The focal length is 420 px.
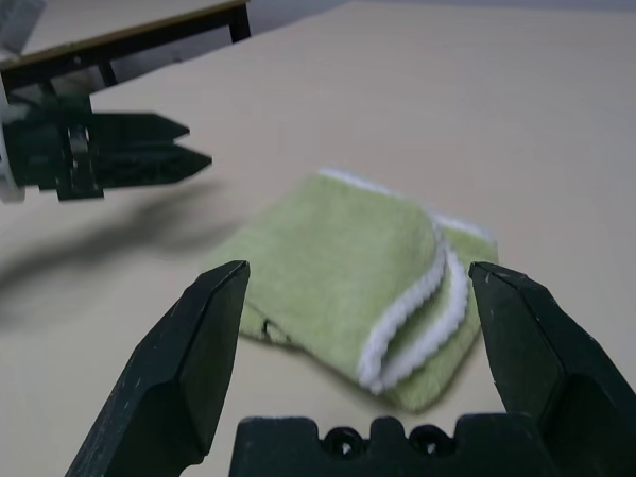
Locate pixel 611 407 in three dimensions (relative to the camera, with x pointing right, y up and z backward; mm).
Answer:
(48, -28, -69)

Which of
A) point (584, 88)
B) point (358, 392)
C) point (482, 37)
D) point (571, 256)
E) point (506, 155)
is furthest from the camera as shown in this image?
point (482, 37)

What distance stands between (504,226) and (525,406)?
0.25 m

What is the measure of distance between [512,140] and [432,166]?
0.10m

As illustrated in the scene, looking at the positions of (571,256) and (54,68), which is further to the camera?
(54,68)

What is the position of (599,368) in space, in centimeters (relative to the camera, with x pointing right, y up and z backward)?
(5.1, -2.4, -7.6)

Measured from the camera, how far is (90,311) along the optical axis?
273 millimetres

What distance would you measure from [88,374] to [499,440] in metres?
0.24

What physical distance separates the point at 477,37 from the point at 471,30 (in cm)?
6.0

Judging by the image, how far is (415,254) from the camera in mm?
240

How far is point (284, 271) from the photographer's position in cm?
25.2

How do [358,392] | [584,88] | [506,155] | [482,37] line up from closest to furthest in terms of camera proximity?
1. [358,392]
2. [506,155]
3. [584,88]
4. [482,37]

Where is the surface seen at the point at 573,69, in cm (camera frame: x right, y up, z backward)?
(35.6, 23.5, -58.3)

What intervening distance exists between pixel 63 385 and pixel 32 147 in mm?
152

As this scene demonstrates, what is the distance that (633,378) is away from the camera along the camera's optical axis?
21.1cm

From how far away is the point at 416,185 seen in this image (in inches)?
14.47

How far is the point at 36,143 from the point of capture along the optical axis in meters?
0.27

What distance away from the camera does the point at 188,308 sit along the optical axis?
0.09 metres

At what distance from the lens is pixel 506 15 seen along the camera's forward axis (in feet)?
2.93

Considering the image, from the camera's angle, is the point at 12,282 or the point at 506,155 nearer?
the point at 12,282

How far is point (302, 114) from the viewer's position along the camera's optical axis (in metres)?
0.52

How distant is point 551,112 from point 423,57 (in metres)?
0.27

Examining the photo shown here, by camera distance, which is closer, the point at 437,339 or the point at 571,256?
the point at 437,339
